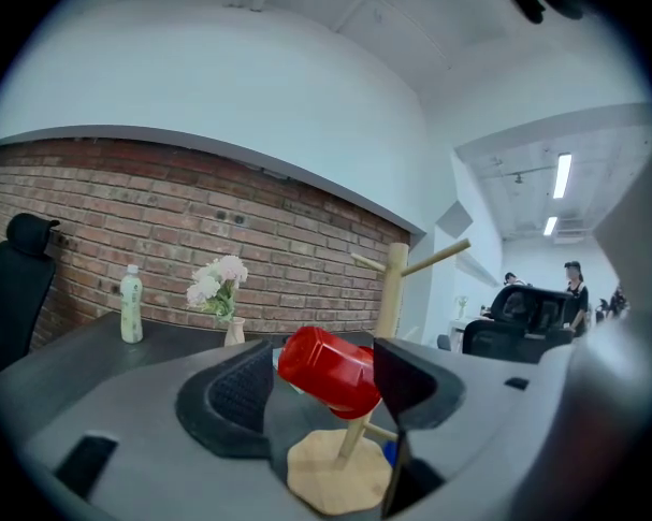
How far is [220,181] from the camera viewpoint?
21.10 inches

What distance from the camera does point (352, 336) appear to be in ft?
2.496

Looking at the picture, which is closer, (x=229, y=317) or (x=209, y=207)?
(x=229, y=317)

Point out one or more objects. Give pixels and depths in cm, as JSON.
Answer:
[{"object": "red cup", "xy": [328, 371], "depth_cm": 10.6}]

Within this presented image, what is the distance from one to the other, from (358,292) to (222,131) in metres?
0.936

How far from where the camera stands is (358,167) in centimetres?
69.2

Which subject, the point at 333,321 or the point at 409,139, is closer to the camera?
the point at 333,321

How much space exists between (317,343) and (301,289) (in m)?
0.605

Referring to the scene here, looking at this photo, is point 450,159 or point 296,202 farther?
point 450,159

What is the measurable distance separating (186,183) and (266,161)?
13.04 inches

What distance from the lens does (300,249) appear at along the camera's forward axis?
0.704m

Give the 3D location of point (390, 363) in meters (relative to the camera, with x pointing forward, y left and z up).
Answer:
(0.085, -0.039, -0.062)

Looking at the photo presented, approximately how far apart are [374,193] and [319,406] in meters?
0.830

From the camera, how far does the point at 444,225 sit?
3.170 feet

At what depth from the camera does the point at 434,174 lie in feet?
3.100

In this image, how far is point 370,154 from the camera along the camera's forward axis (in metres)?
0.733

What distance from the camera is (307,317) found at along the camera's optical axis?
719 mm

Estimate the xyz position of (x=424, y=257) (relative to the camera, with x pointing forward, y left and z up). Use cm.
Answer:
(96.8, -64.7, 2.0)
